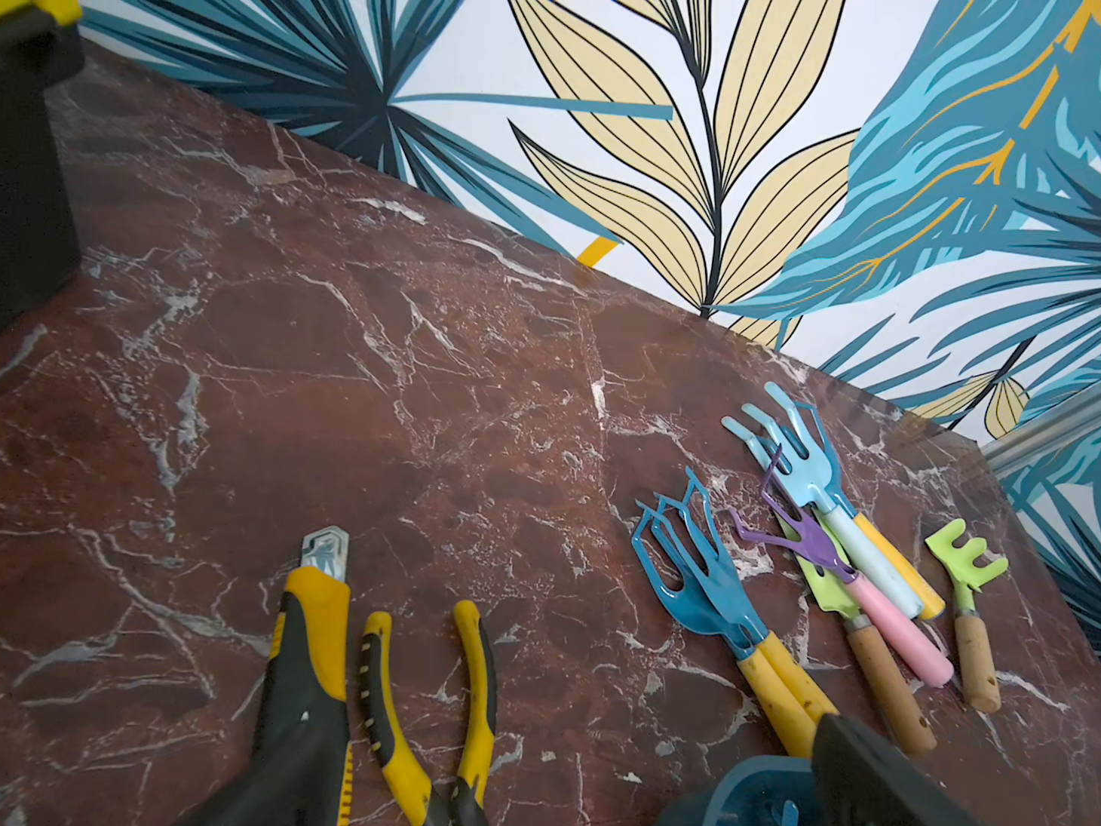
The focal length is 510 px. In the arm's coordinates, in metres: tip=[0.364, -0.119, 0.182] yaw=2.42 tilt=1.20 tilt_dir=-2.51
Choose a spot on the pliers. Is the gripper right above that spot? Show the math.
Pliers: at (451, 824)
Where the gripper would land: (377, 817)
Error right in the picture ≈ 0.029 m
Error up in the picture ≈ -0.003 m
Picture right, in the arm's axes = (cos(yaw), sin(yaw)) = (cos(2.42), sin(2.42)) = (-0.751, 0.661)
Picture up, in the arm's axes = (-sin(yaw), cos(yaw)) = (-0.661, -0.751)
Move = error right × picture right + error up × picture up = 0.029 × (-0.751, 0.661) + (-0.003) × (-0.661, -0.751) = (-0.020, 0.021) m
Goal = tip + move = (0.364, -0.119) + (-0.020, 0.021) = (0.344, -0.098) m
Length of the move = √((-0.020)² + 0.021²) = 0.029 m
Lined up (within 0.02 m)? 0.029 ≥ 0.02, so no
